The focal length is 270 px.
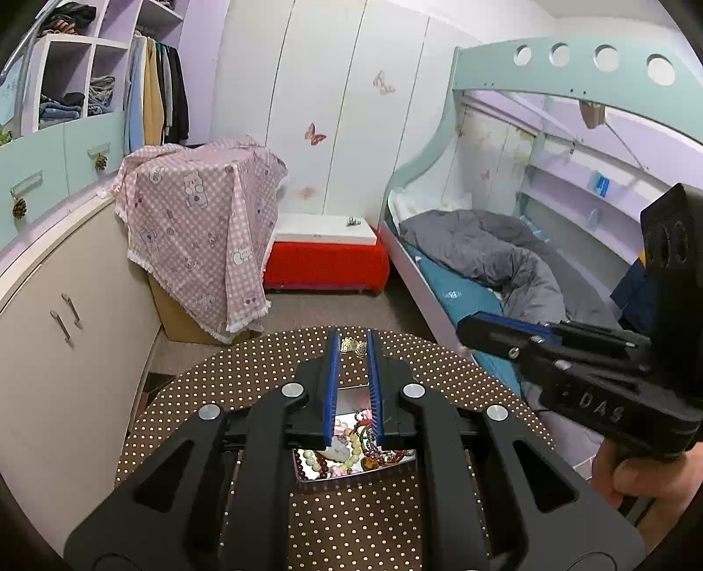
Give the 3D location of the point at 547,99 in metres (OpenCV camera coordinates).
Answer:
(1.523, -1.351, 1.386)

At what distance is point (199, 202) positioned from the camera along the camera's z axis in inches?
30.76

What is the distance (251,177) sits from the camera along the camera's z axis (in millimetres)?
975

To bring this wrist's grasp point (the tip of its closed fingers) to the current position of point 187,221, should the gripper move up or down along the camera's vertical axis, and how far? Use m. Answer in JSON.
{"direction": "up", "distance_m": 0.209}

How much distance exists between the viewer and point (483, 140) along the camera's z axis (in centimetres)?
158.2

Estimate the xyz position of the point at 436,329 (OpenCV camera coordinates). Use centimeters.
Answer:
(34.6, 23.8, 106.5)

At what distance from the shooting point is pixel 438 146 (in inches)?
60.59

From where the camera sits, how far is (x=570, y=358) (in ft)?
0.28

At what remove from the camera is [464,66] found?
3.824 ft

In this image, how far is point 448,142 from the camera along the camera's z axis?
5.031 ft

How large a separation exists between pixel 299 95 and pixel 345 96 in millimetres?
258

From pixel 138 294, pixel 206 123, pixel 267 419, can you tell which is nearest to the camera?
pixel 267 419

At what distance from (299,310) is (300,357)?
1130 millimetres

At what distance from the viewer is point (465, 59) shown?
1.14 m

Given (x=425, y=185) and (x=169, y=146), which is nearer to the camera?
(x=169, y=146)

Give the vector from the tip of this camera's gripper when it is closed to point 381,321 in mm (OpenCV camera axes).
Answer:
(158, 243, 1374)

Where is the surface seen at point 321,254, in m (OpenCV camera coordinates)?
(-0.167, -0.089, 1.431)

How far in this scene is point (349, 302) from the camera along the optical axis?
160.3 centimetres

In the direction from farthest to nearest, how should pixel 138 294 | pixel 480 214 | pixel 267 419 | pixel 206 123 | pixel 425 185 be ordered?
pixel 425 185
pixel 480 214
pixel 206 123
pixel 138 294
pixel 267 419

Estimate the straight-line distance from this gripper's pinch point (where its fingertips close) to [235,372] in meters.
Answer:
0.26

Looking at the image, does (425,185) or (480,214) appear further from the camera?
(425,185)

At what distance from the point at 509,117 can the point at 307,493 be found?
2.19 meters

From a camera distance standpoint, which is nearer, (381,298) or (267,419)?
(267,419)

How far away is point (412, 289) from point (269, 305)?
0.69m

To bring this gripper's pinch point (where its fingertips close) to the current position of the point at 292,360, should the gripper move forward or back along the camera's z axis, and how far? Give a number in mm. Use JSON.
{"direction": "forward", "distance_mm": 222}

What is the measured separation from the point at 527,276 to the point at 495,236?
523mm

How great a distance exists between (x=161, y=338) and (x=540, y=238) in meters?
2.49
